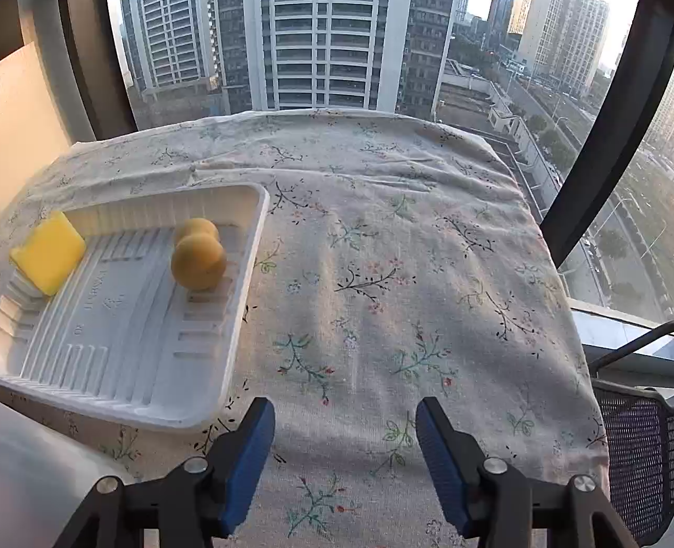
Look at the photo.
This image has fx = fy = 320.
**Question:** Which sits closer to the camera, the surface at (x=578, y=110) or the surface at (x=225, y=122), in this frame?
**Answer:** The surface at (x=225, y=122).

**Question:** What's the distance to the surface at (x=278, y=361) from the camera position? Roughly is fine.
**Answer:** About 189 mm.

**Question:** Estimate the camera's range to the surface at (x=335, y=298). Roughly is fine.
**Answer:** Its depth is about 219 mm.

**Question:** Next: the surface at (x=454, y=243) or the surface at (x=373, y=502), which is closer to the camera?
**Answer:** That's the surface at (x=373, y=502).

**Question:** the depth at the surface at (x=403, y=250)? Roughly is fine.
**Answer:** Approximately 251 mm.

